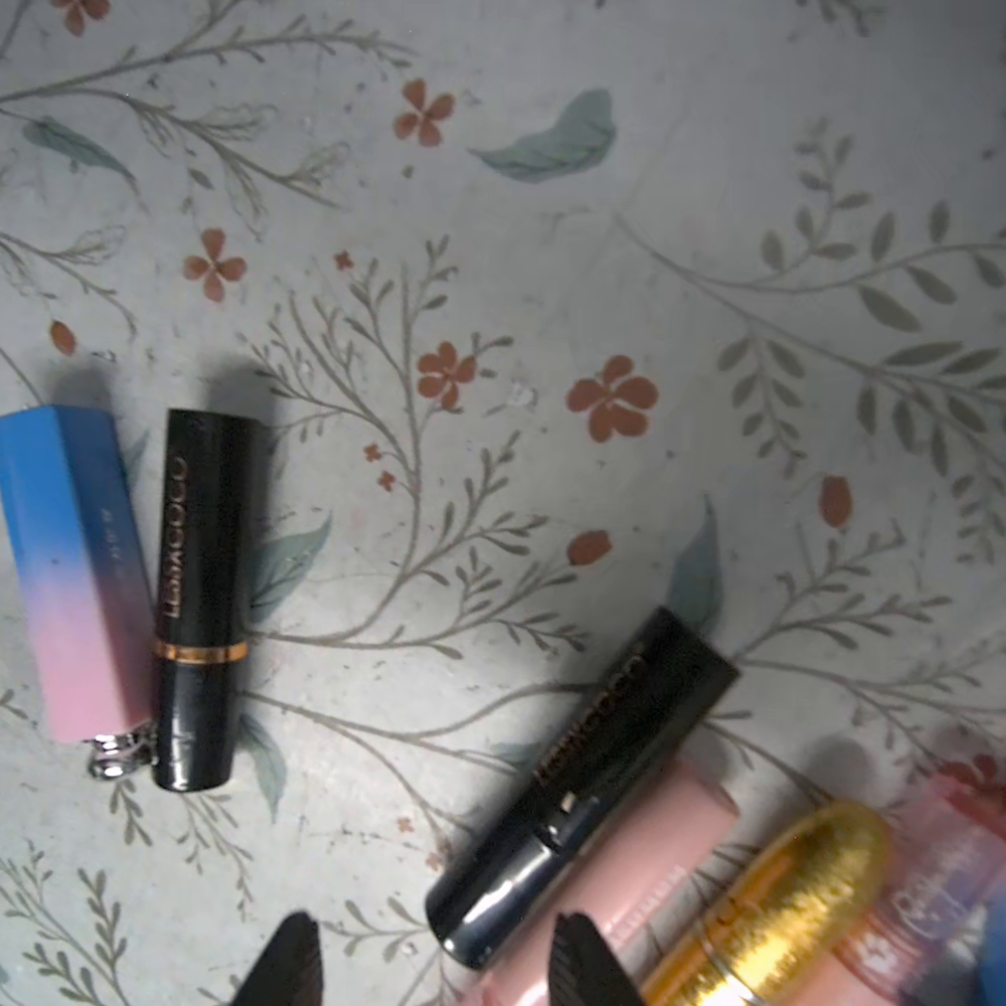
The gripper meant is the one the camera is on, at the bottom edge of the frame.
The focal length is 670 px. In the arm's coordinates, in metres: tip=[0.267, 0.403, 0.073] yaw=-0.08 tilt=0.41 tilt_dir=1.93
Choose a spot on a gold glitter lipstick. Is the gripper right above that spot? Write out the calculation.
Gold glitter lipstick: pixel (807, 886)
Going straight down, the gripper lands at: (496, 783)
Gap right in the image: about 0.063 m
Gap up in the image: about -0.009 m
Image right, in the arm's axes = (cos(yaw), sin(yaw)) = (cos(-0.08), sin(-0.08)) = (0.997, -0.080)
Image up, in the arm's axes = (-sin(yaw), cos(yaw)) = (0.080, 0.997)
Move = gap right * image right + gap up * image up = 0.063 * (0.997, -0.080) + (-0.009) * (0.080, 0.997) = (0.062, -0.014) m
New position = tip + move = (0.267, 0.403) + (0.062, -0.014) = (0.329, 0.389) m
Distance to move = sqrt(0.062^2 + (-0.014)^2) = 0.064 m
Lined up (within 0.02 m)? 0.064 >= 0.02, so no
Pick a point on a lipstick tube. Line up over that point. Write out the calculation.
Lipstick tube: pixel (668, 678)
Going straight down, the gripper lands at: (496, 783)
Gap right in the image: about 0.035 m
Gap up in the image: about 0.029 m
Image right, in the arm's axes = (cos(yaw), sin(yaw)) = (cos(-0.08), sin(-0.08)) = (0.997, -0.080)
Image up, in the arm's axes = (-sin(yaw), cos(yaw)) = (0.080, 0.997)
Move = gap right * image right + gap up * image up = 0.035 * (0.997, -0.080) + 0.029 * (0.080, 0.997) = (0.037, 0.026) m
New position = tip + move = (0.267, 0.403) + (0.037, 0.026) = (0.304, 0.429) m
Distance to move = sqrt(0.037^2 + 0.026^2) = 0.045 m
Lined up already (within 0.02 m)? 0.045 >= 0.02, so no
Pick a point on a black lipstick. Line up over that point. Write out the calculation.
Black lipstick: pixel (211, 442)
Going straight down, the gripper lands at: (496, 783)
Gap right in the image: about -0.057 m
Gap up in the image: about 0.071 m
Image right, in the arm's axes = (cos(yaw), sin(yaw)) = (cos(-0.08), sin(-0.08)) = (0.997, -0.080)
Image up, in the arm's axes = (-sin(yaw), cos(yaw)) = (0.080, 0.997)
Move = gap right * image right + gap up * image up = -0.057 * (0.997, -0.080) + 0.071 * (0.080, 0.997) = (-0.051, 0.075) m
New position = tip + move = (0.267, 0.403) + (-0.051, 0.075) = (0.216, 0.478) m
Distance to move = sqrt((-0.051)^2 + 0.075^2) = 0.091 m
Lined up already (within 0.02 m)? 0.091 >= 0.02, so no
